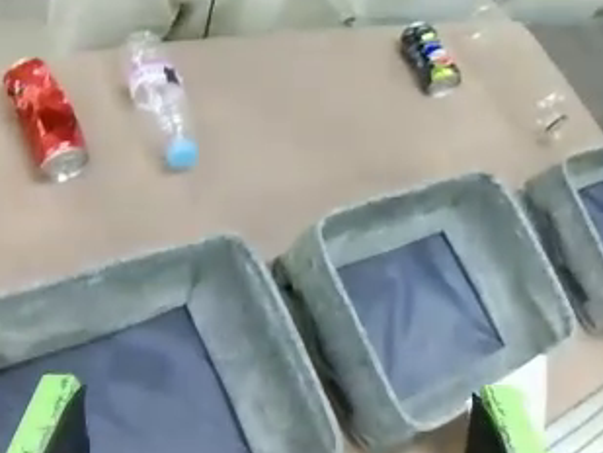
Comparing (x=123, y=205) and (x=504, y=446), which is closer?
(x=504, y=446)

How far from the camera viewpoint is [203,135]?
0.82 m

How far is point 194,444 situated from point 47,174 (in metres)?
0.31

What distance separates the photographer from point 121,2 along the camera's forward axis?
0.92 metres

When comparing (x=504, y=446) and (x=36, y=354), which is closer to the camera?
(x=504, y=446)

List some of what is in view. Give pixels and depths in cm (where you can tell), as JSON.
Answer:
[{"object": "red can", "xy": [45, 118], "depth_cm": 69.7}, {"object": "printed can", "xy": [430, 59]}, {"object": "CAN basket", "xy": [562, 243]}]

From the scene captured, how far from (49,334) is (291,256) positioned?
0.26 meters

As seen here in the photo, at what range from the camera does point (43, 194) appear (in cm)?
70.3

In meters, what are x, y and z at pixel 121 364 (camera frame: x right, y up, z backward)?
(-0.163, -0.127, -0.626)

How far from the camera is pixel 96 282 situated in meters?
0.57

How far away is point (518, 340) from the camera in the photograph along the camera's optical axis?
84.6 cm

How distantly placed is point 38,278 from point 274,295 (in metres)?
0.23

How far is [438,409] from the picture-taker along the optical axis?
0.74 m

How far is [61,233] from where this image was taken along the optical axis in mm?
688

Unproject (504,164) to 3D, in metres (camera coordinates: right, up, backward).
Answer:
(0.308, 0.092, -1.042)

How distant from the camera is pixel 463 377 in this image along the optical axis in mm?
793

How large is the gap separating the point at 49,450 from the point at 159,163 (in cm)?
68.9
